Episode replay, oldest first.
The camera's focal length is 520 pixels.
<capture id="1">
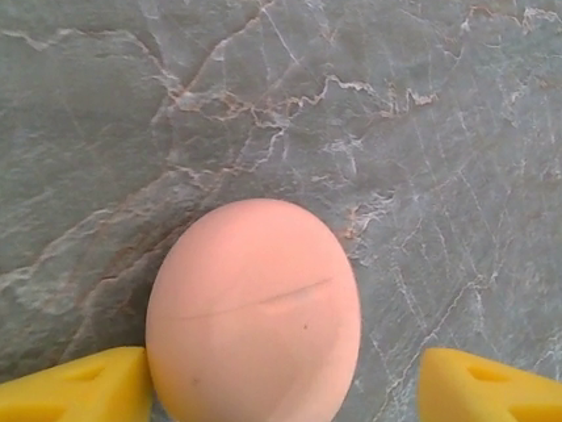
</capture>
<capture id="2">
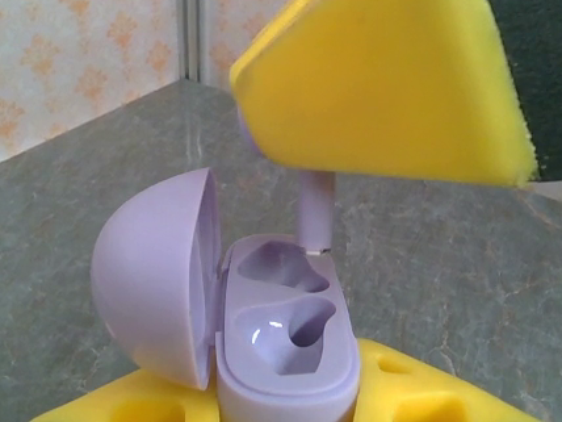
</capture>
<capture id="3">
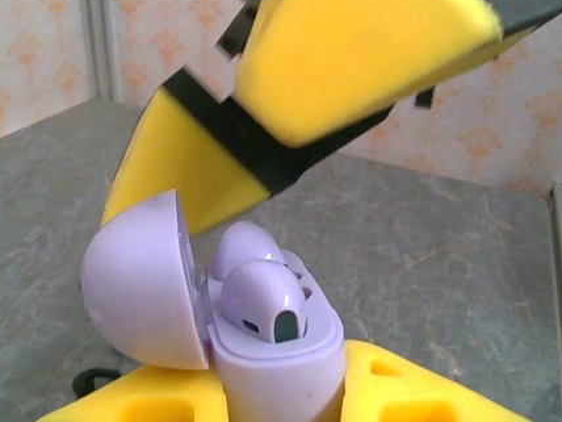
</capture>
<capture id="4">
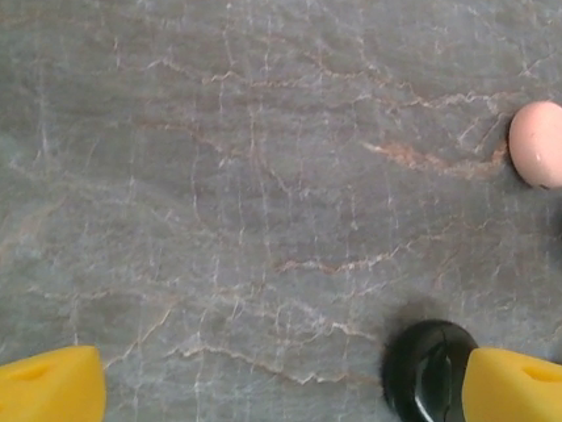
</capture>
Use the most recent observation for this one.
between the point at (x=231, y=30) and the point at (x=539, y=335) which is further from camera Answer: the point at (x=539, y=335)
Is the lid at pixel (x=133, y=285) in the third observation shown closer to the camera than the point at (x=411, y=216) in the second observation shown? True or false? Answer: true
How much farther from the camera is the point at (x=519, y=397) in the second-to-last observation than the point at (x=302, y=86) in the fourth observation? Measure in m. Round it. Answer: 0.17 m
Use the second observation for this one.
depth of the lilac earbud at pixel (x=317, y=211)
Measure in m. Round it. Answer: 0.09 m
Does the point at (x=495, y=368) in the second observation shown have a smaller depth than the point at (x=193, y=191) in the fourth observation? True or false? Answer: false
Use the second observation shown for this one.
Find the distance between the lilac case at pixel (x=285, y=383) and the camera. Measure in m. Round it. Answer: 0.07 m
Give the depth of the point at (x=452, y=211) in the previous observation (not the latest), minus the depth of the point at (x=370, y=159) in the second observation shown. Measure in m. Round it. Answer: 0.54 m
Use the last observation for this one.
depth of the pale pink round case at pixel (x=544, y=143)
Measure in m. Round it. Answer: 0.28 m
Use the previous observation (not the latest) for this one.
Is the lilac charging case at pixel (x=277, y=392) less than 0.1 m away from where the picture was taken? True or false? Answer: true
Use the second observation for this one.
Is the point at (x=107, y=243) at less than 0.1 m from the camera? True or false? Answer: true
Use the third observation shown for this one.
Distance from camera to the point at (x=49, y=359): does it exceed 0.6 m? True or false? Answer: false
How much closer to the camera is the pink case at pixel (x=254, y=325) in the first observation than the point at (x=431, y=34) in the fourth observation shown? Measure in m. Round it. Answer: 0.17 m
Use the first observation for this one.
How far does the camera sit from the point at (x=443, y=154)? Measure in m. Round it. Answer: 0.17 m
